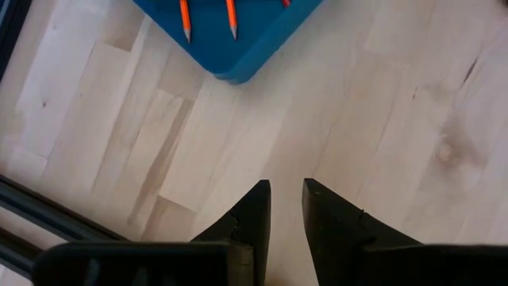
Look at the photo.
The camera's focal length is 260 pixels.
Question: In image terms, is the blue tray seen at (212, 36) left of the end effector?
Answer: Yes.

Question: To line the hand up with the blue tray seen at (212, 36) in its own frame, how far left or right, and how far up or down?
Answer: 5.8 cm left; 7.1 cm up.

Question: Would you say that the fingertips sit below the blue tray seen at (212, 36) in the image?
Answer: Yes.

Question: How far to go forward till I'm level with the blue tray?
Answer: 20.0 cm.

